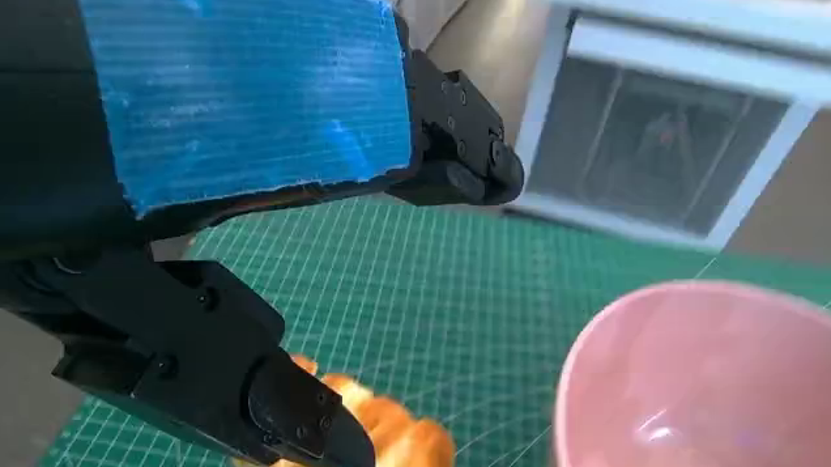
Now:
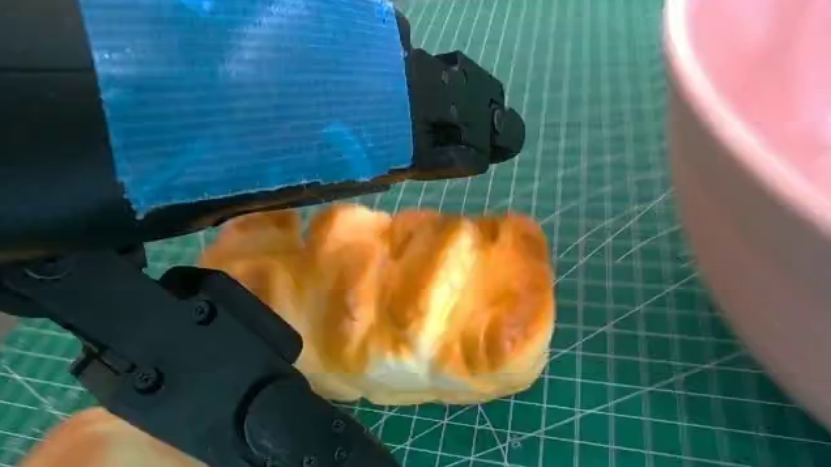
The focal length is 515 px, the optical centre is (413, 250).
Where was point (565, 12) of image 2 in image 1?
[476, 239]
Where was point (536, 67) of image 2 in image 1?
[454, 293]
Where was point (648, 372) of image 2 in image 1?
out of view
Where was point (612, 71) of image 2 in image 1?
[509, 307]
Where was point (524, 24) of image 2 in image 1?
[445, 245]
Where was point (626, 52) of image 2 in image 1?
[519, 290]
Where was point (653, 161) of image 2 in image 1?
[535, 400]
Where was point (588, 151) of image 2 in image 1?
[492, 385]
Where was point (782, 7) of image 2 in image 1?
[617, 344]
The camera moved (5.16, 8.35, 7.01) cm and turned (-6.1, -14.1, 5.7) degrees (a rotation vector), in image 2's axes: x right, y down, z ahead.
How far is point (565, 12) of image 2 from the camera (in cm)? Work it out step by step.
Same point in image 1: (476, 239)
Lens distortion: small
Without the rotation = (476, 239) rotated by (6.1, 14.1, -5.7) degrees = (608, 168)
Disparity in y = 168 - 12 = 156 px
Pixels from centre = 168 - 250 = -82 px
Depth = (focal length * move down - pixels from centre * move ahead) / disparity = (515 * 8.35 - (-82) * 7.01) / 156 = (4300.25 - (-574.82)) / 156 = 4875.07 / 156 = 31.3 cm
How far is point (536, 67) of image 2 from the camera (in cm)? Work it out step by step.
Same point in image 1: (454, 293)
Lens distortion: small
Without the rotation = (454, 293) rotated by (6.1, 14.1, -5.7) degrees = (588, 228)
Disparity in y = 228 - 67 = 161 px
Pixels from centre = 228 - 250 = -22 px
Depth = (focal length * move down - pixels from centre * move ahead) / disparity = (515 * 8.35 - (-22) * 7.01) / 161 = (4300.25 - (-154.22)) / 161 = 4454.47 / 161 = 27.7 cm
